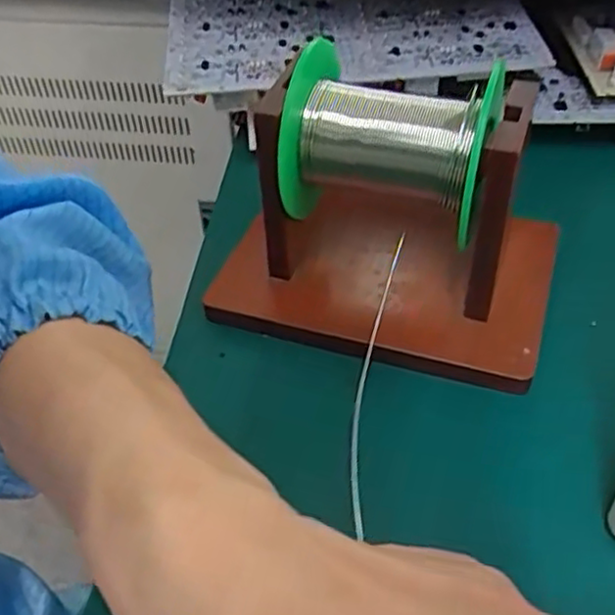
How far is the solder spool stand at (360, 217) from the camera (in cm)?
28.1
